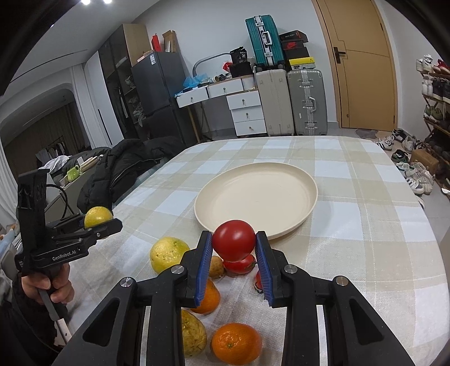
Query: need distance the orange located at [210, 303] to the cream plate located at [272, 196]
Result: 0.205 metres
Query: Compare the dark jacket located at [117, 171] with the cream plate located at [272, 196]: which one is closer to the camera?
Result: the cream plate
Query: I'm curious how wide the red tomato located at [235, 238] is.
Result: 0.029 metres
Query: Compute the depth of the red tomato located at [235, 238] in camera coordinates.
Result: 0.108 metres
